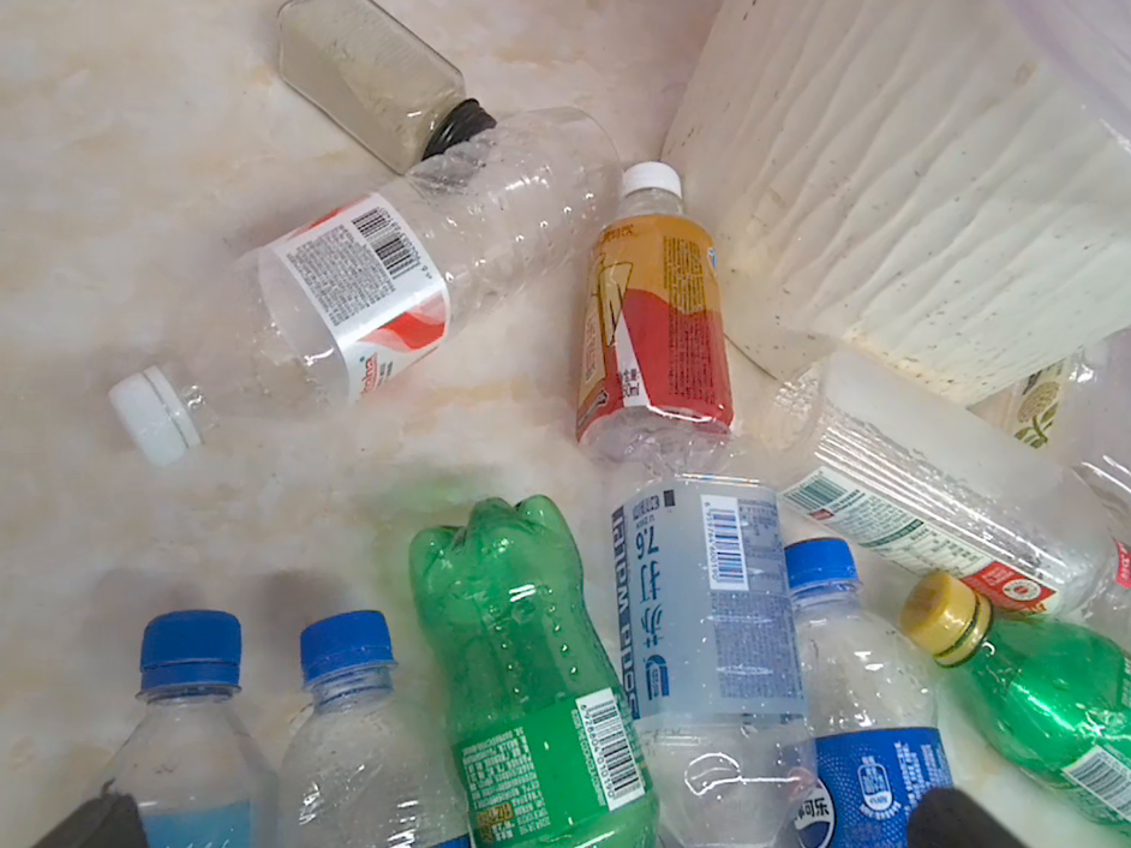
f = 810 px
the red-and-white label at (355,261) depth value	29.5 centimeters
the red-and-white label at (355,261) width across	4.6 centimeters
